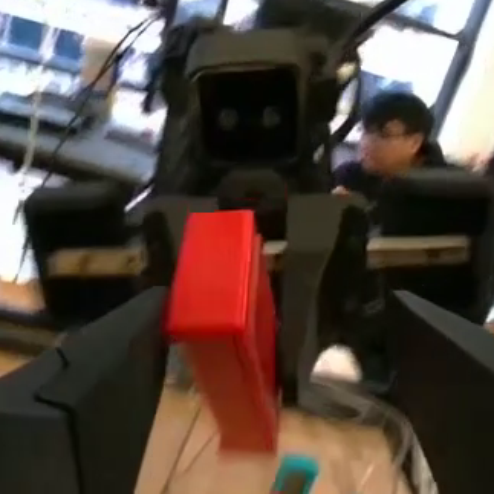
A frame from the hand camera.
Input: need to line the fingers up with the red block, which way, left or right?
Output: left
